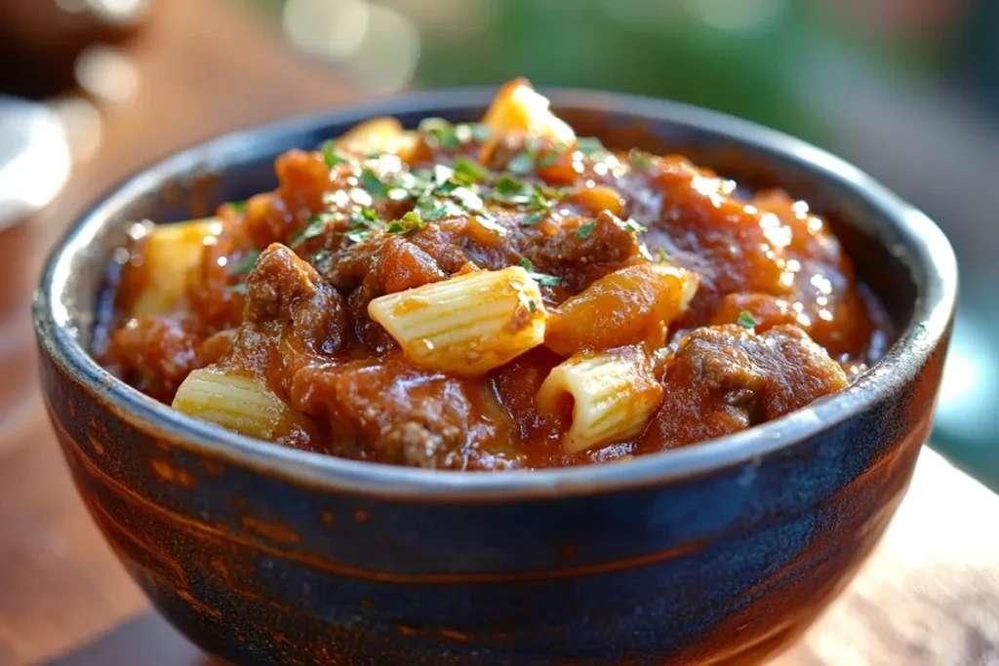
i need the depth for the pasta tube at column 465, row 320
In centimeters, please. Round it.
25 cm
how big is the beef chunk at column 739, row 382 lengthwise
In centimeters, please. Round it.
3 cm
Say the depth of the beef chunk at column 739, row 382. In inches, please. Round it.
10 in
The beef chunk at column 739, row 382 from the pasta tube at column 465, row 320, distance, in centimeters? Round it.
4 cm
